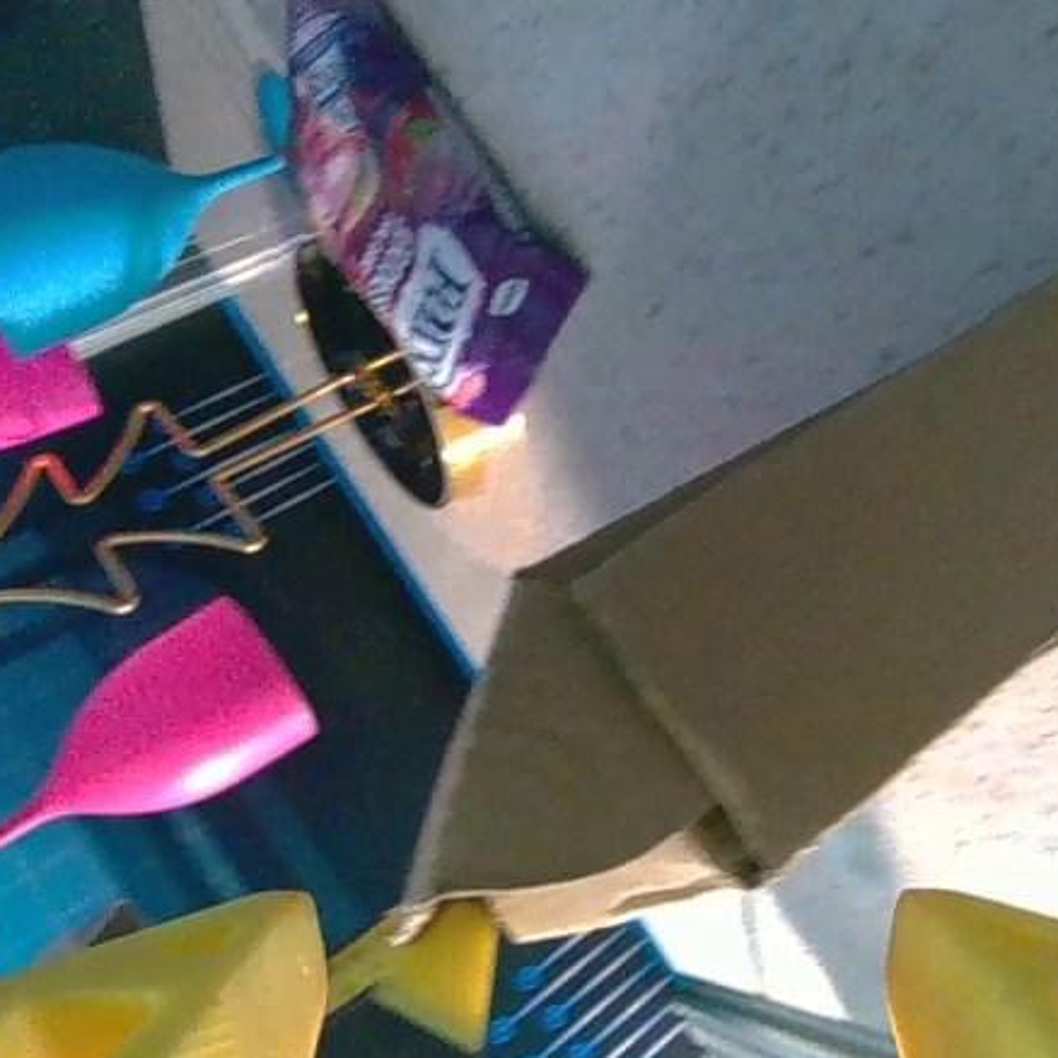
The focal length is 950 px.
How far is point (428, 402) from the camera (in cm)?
45.6
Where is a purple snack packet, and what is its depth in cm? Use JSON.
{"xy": [411, 211], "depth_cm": 34.7}
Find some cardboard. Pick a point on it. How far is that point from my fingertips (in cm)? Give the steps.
Where the fingertips would meet: at (604, 940), depth ≈ 9.3 cm
Cardboard: at (713, 675), depth ≈ 10.7 cm
Ahead = object depth - fingertip depth = 10.7 - 9.3 = 1.4 cm
Right of the fingertips ≈ 1.3 cm
Down from the fingertips ≈ -2.5 cm
Distance = √(ahead² + right² + down²) = √(1.4² + 1.3² + (-2.5)²) = 3.1 cm
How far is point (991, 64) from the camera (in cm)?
17.9
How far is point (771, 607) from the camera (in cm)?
11.2
